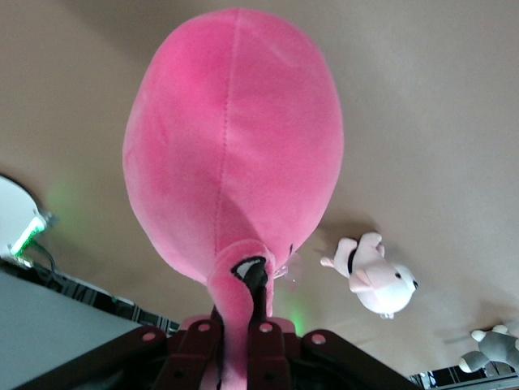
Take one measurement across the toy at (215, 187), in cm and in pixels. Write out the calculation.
Physical size ≈ 13.1 cm
Edge pixels: (123, 146), (312, 231)
Size in pixels = √((312 − 123)² + (231 − 146)²) = 207 px
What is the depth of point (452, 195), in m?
0.607
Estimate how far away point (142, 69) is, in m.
0.415
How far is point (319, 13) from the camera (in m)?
0.370
